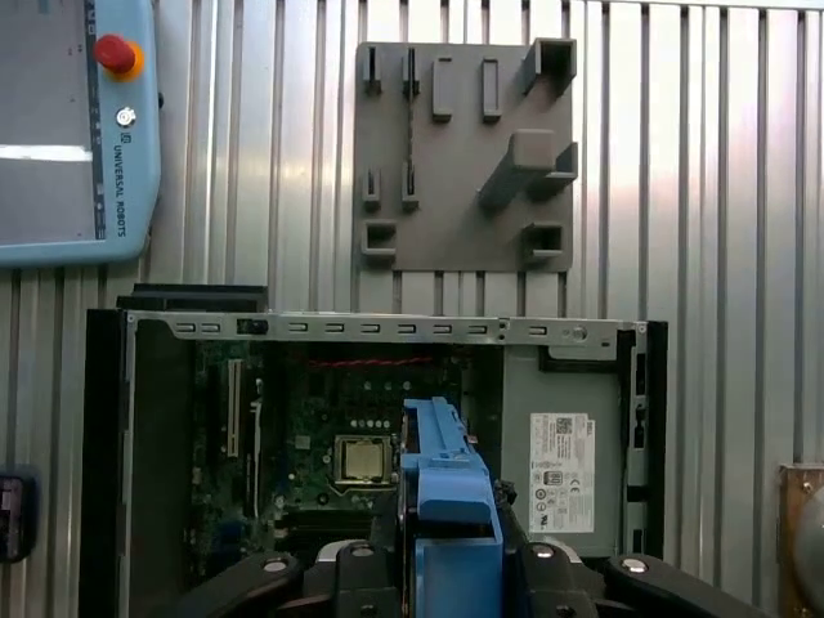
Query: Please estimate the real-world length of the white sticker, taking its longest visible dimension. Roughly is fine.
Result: 8 cm
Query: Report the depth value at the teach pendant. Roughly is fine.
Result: 44 cm
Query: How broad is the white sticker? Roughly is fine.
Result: 4 cm
